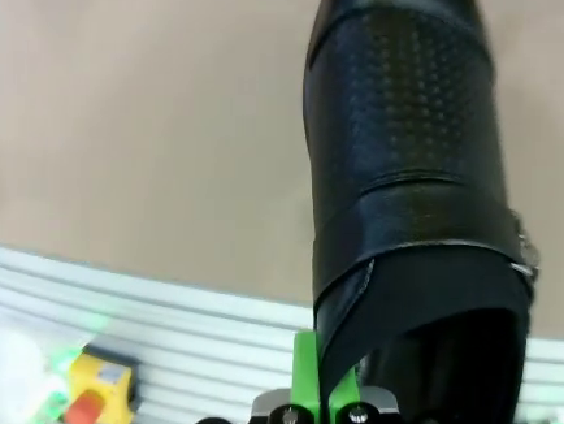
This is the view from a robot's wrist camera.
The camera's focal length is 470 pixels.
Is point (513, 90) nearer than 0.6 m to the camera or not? yep
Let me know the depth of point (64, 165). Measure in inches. Around 13 in.
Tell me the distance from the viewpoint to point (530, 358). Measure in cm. Its depth is about 45 cm.
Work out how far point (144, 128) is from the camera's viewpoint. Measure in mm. Around 306 mm.
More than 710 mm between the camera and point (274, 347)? nope
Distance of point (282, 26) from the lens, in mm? 270 mm, roughly.
